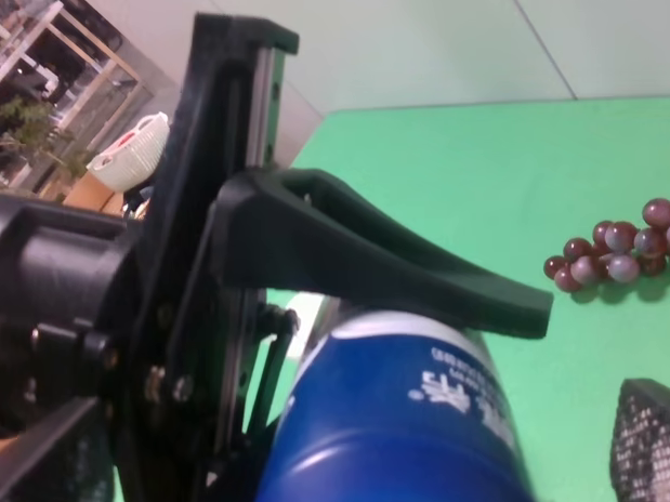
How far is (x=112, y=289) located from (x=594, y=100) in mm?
527

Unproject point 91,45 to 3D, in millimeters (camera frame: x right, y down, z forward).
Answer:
(-1492, -1258, 4091)

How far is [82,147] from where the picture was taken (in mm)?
3971

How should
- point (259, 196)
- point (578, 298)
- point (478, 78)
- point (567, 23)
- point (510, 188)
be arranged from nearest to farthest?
1. point (259, 196)
2. point (578, 298)
3. point (567, 23)
4. point (510, 188)
5. point (478, 78)

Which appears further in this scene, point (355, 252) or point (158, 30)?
point (158, 30)

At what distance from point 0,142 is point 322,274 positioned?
160.64 inches

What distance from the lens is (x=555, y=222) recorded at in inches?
20.59

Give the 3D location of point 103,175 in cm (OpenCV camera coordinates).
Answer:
(-54.8, -17.8, 157.4)

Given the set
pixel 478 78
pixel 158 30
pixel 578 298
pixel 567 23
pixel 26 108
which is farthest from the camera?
pixel 26 108

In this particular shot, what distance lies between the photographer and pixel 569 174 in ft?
1.779

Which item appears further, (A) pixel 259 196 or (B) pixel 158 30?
(B) pixel 158 30

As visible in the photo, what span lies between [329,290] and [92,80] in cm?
435.0

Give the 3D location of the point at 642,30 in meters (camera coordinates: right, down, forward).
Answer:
(0.224, -0.161, 0.484)

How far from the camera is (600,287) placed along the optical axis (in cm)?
45.9

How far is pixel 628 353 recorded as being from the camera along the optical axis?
0.421 meters

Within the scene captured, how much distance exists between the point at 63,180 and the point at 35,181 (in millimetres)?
197

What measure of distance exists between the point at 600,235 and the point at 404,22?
298 mm

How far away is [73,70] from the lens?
4.051m

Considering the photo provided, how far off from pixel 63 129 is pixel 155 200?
414.6cm

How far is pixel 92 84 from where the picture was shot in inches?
160.60

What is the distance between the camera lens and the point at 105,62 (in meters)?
4.130

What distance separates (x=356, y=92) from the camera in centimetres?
79.6

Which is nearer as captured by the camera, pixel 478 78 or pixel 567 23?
pixel 567 23
